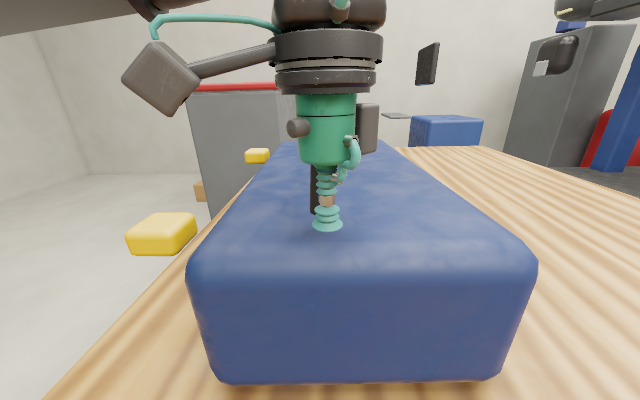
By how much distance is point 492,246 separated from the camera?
21.8 centimetres

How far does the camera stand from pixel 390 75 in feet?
11.495

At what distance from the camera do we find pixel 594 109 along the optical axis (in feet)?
8.446

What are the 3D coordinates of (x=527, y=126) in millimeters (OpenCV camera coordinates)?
(2581, -914, 3085)

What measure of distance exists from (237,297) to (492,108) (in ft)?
14.774

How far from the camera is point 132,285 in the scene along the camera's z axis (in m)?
1.696

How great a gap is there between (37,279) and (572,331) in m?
2.802

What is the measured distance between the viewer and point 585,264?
463 millimetres

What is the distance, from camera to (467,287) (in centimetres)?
21.2

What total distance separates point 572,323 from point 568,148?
3.458 metres

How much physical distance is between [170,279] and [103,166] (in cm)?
511.8

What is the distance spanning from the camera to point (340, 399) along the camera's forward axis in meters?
0.268

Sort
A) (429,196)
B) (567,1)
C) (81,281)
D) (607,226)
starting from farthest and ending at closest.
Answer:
(567,1) → (81,281) → (607,226) → (429,196)

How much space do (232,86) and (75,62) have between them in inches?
145.55

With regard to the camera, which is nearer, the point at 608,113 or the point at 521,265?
the point at 521,265

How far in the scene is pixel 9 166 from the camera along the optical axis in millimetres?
3209

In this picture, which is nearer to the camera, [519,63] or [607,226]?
[607,226]

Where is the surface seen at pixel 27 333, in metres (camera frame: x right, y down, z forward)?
(-1.608, 0.734, 1.364)

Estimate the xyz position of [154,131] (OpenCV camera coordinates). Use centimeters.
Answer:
(-263.2, -108.9, 394.5)

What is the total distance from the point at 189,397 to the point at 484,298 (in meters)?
0.322

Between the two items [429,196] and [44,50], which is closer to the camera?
[429,196]

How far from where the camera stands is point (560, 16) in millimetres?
2092

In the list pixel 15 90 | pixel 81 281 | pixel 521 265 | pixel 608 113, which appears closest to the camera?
pixel 521 265
